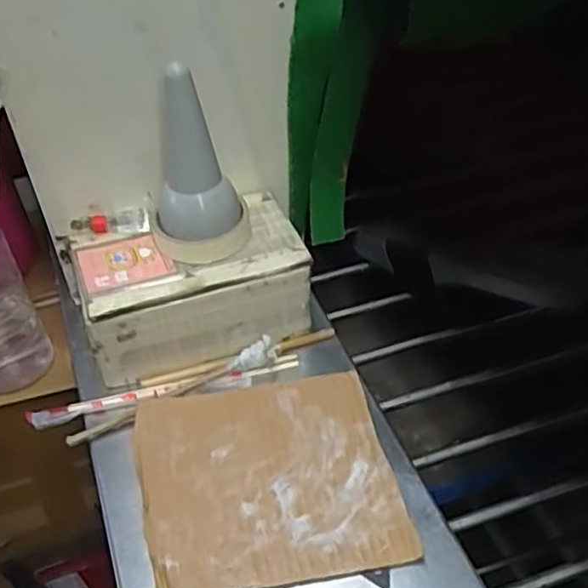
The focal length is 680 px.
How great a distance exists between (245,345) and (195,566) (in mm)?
204

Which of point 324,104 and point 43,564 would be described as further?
point 43,564

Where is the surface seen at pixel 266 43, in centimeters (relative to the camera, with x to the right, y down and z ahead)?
(-2.3, -20.1, 57.3)

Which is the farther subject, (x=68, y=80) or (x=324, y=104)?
(x=324, y=104)

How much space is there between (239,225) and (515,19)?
31.4 cm

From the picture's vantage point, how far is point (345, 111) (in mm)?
661

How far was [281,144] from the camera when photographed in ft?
2.115

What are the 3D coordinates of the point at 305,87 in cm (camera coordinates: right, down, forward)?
(1.0, -18.2, 62.3)

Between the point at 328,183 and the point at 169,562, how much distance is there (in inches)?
15.92

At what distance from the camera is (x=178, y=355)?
23.01 inches

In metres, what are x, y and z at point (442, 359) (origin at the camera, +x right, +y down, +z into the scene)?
(0.168, 0.075, 0.771)

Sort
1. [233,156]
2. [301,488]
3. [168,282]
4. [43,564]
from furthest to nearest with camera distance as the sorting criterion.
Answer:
[43,564]
[233,156]
[168,282]
[301,488]

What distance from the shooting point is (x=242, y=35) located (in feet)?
1.807

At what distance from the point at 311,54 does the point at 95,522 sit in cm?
64.3

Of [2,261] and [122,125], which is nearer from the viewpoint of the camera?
[122,125]

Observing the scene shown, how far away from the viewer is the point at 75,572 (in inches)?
39.00

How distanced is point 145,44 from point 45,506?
22.32 inches

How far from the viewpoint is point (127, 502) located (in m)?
0.502

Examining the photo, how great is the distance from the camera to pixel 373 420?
556mm

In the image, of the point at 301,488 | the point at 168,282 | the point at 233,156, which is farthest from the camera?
the point at 233,156

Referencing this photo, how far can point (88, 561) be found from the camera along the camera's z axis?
98.4cm

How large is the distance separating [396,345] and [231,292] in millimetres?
202

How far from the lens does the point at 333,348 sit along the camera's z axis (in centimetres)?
62.7
